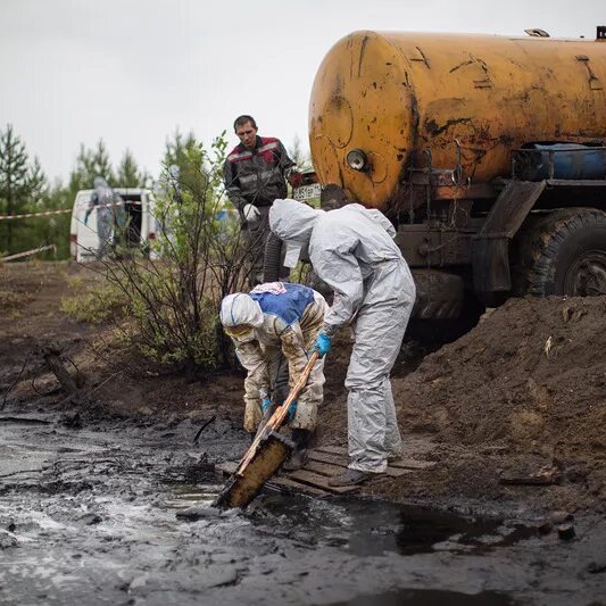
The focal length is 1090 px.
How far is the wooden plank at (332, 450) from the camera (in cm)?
842.2
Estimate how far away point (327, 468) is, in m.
7.88
